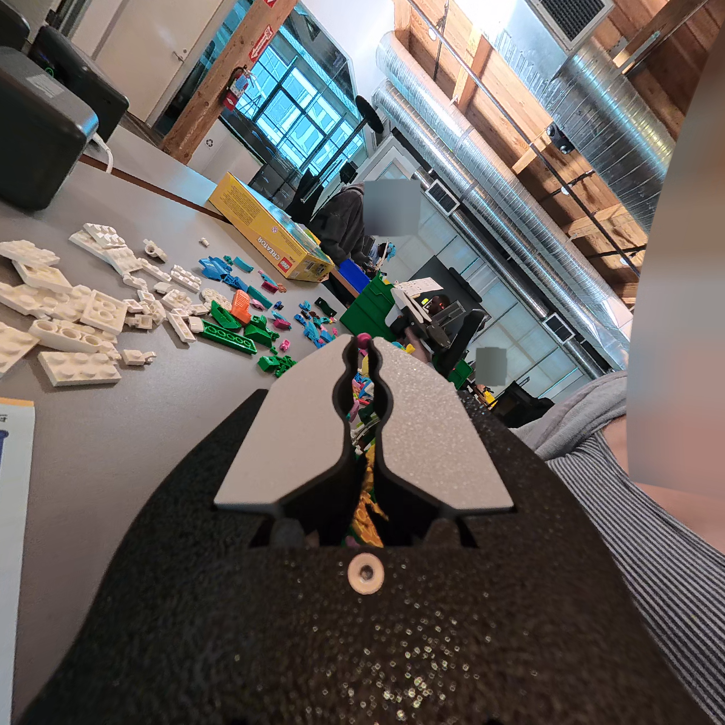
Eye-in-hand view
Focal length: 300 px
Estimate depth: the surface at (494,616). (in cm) 4.5 cm
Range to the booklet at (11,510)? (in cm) 8.8 cm
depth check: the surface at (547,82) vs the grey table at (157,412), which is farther The surface at (547,82)
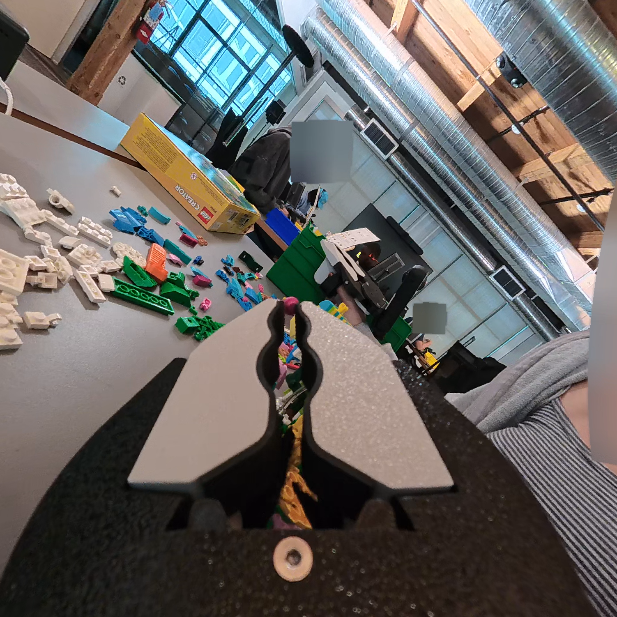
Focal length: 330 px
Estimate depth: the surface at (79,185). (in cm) 29.8 cm
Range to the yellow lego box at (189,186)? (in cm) 52.8 cm
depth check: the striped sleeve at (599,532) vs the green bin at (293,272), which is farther The green bin
